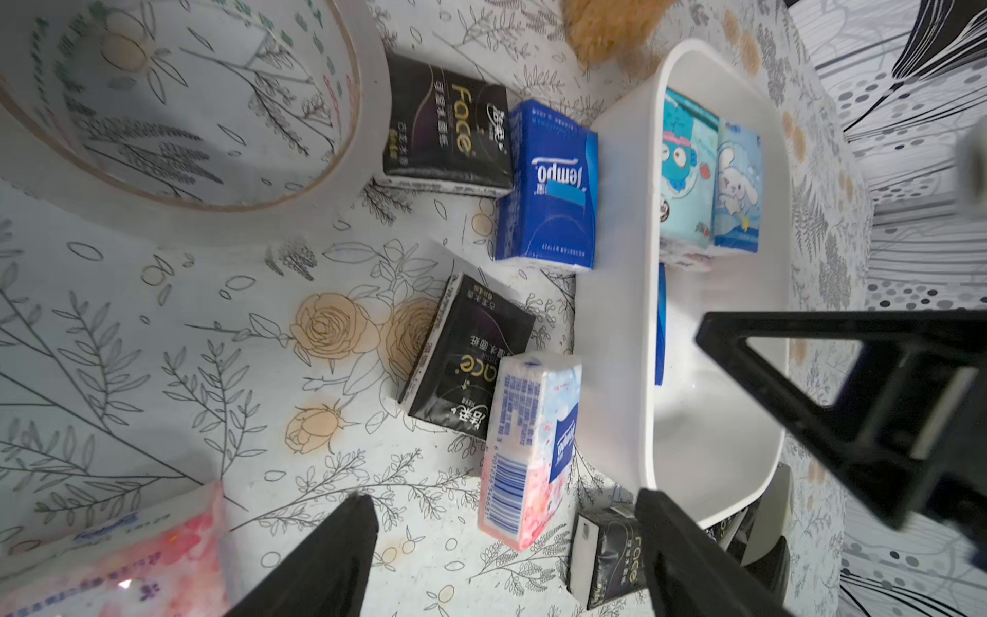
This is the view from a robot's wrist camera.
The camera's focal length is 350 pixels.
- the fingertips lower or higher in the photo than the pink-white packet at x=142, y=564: higher
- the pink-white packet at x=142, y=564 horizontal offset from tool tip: left by 9.8 cm
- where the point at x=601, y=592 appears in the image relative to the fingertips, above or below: below
